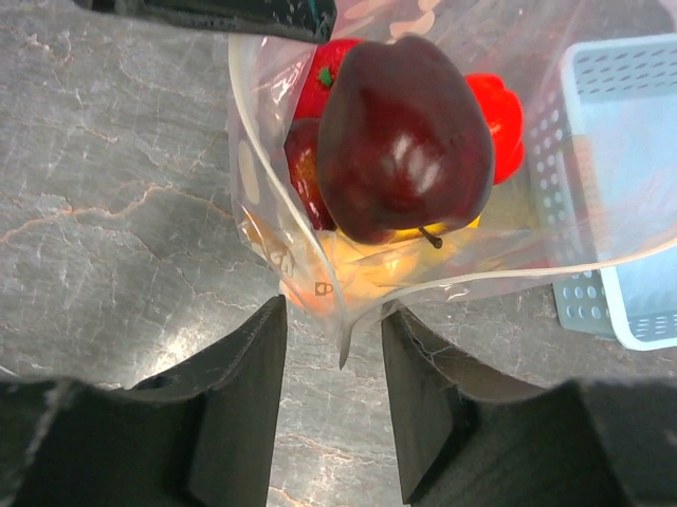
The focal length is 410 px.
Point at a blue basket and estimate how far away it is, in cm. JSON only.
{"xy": [636, 68], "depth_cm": 31.3}
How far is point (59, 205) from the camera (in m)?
0.318
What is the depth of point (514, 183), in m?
0.351
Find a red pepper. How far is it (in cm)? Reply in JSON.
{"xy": [501, 108], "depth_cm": 20.8}
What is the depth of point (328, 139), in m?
0.176
